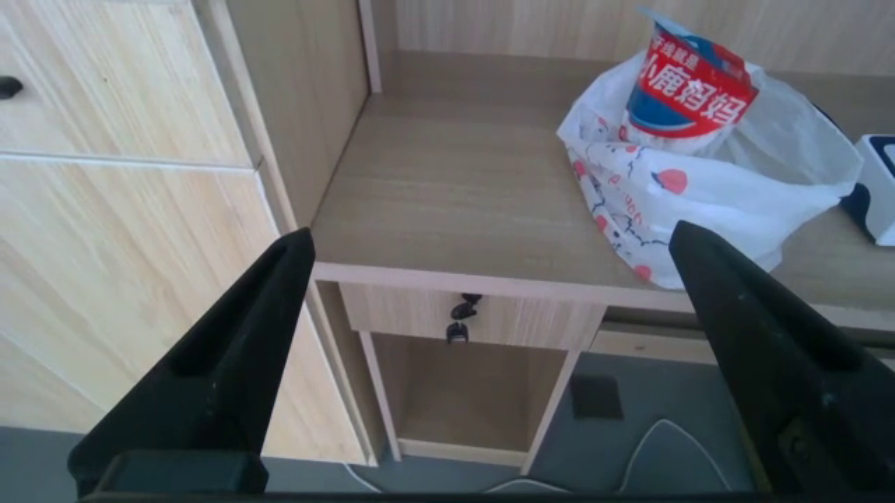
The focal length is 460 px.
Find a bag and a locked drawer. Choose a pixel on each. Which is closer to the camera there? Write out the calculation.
Bag: pixel (650, 200), depth ≈ 40.2 cm
Locked drawer: pixel (406, 312), depth ≈ 51.7 cm
Depths: 40.2 < 51.7
Closer to the camera: bag
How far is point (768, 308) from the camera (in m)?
0.095
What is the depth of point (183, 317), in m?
0.553
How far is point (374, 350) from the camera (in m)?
0.623
